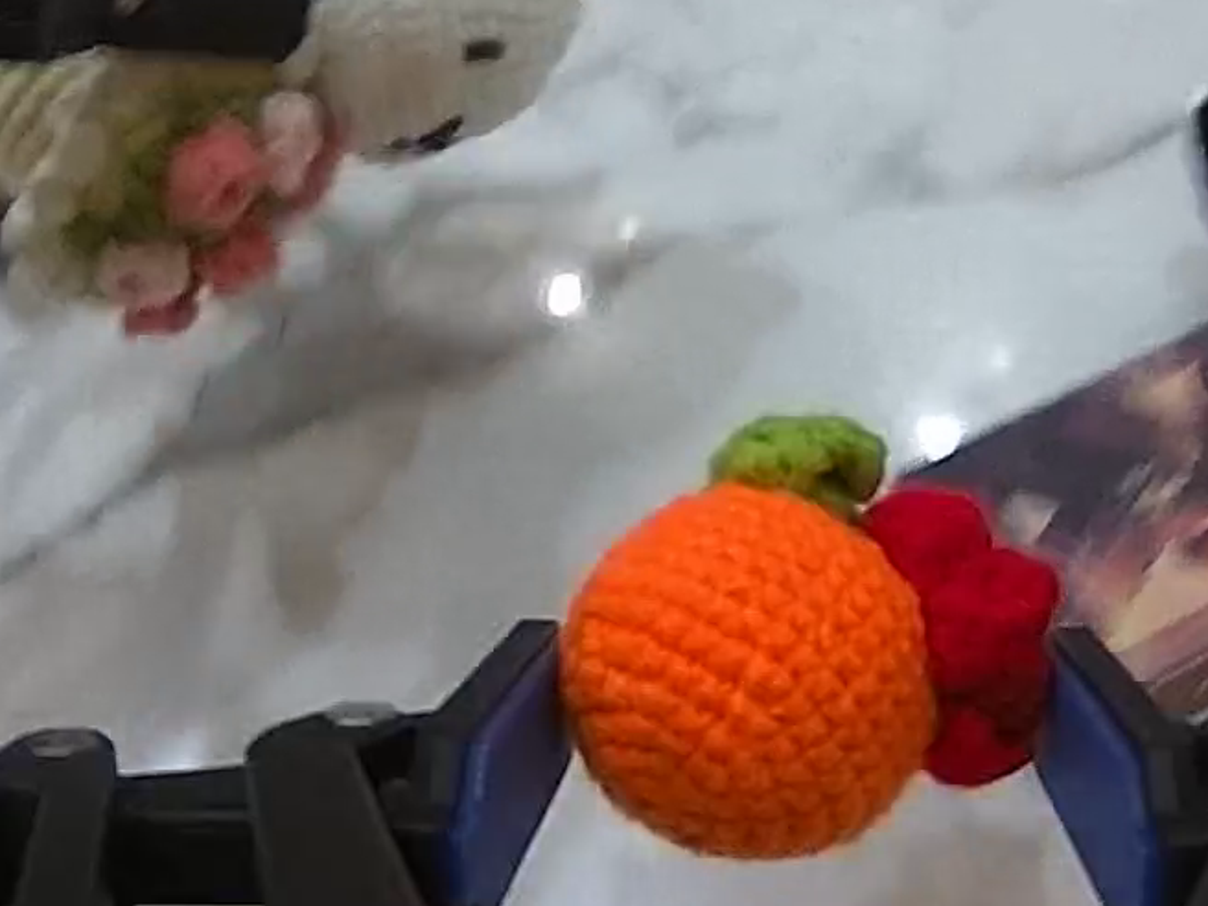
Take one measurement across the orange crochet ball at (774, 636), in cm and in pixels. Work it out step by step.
True span ~ 3.4 cm
Opposite edges: (658, 830), (844, 521)
Span in pixels = sqrt((844 - 658)**2 + (830 - 521)**2) = 361 px
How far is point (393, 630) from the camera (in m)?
0.251
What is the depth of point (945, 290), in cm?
29.4
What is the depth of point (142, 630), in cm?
25.7
